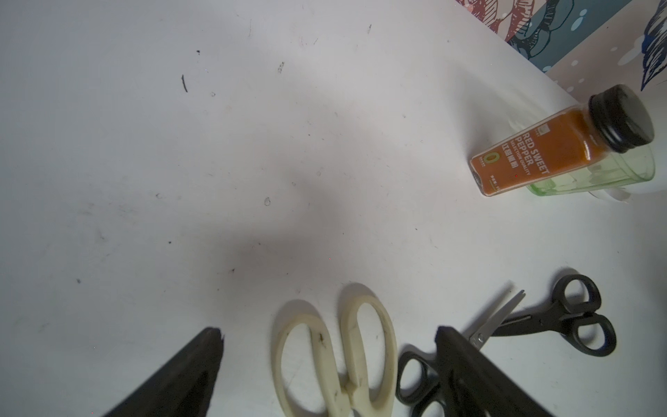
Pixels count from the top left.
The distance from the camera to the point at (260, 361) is 14 cm.
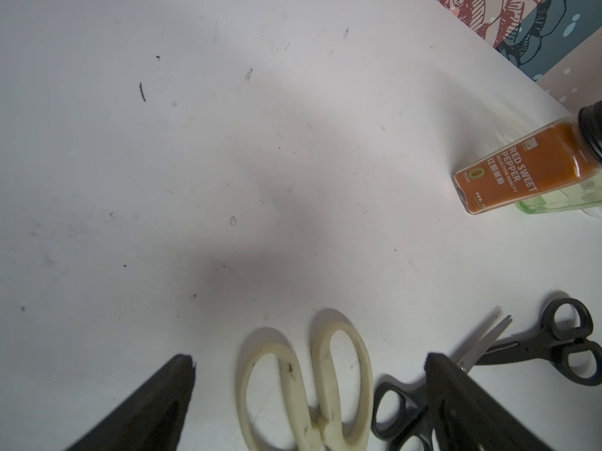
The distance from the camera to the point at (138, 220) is 15 cm.
